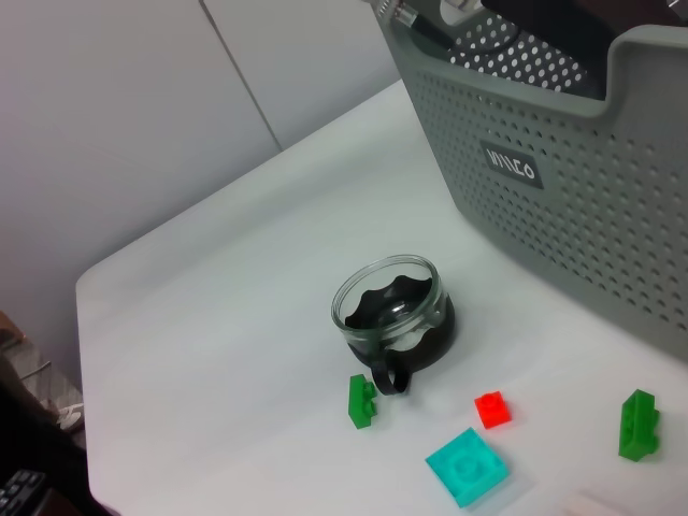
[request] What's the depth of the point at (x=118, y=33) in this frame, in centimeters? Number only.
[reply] 70.9
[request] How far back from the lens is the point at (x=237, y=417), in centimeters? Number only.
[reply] 47.5
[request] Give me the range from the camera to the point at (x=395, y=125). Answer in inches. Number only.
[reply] 29.6
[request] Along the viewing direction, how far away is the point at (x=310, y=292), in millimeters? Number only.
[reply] 559
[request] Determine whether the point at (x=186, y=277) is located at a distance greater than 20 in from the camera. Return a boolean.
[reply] True
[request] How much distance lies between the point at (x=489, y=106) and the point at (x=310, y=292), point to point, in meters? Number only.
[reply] 0.253
